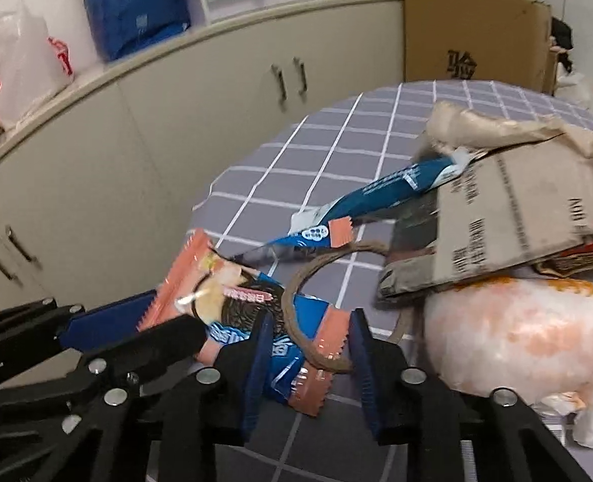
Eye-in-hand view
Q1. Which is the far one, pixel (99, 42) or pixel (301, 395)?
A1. Pixel (99, 42)

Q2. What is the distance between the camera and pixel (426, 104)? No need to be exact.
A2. 26 cm

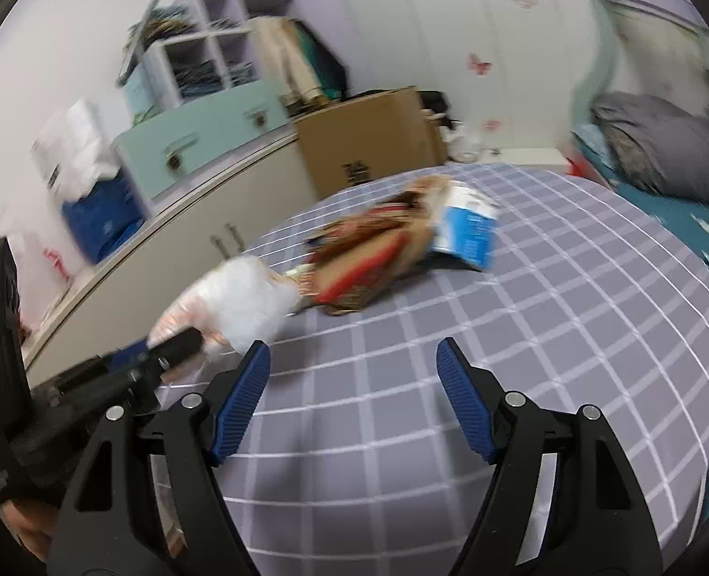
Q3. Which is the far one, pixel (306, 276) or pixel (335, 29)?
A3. Pixel (335, 29)

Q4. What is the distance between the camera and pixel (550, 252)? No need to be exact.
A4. 20 cm

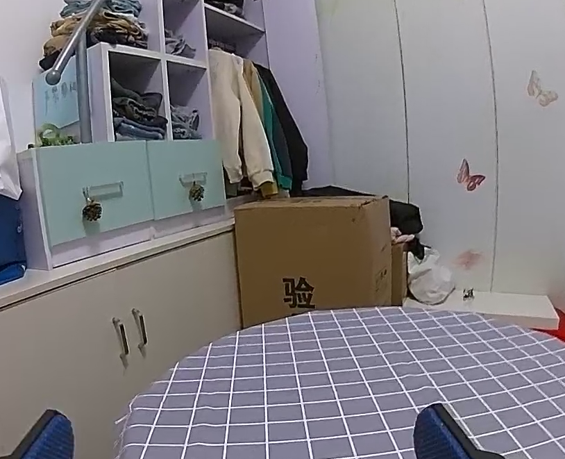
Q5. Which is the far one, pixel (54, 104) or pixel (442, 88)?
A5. Pixel (442, 88)

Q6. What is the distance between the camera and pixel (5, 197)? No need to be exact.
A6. 80 cm

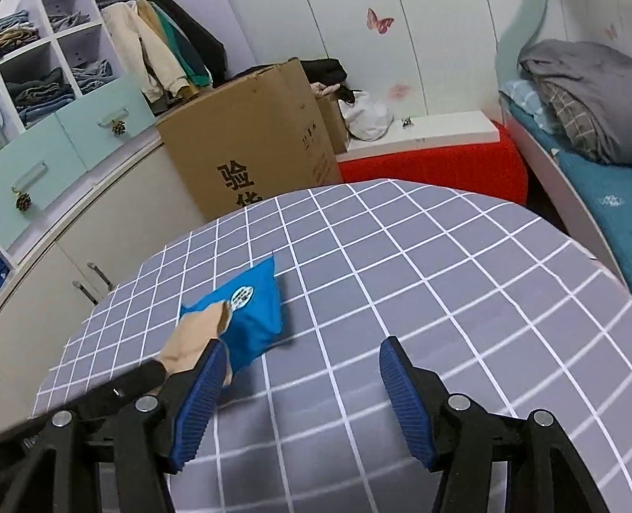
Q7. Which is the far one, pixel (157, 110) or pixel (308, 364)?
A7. Pixel (157, 110)

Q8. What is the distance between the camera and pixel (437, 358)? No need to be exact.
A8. 14 cm

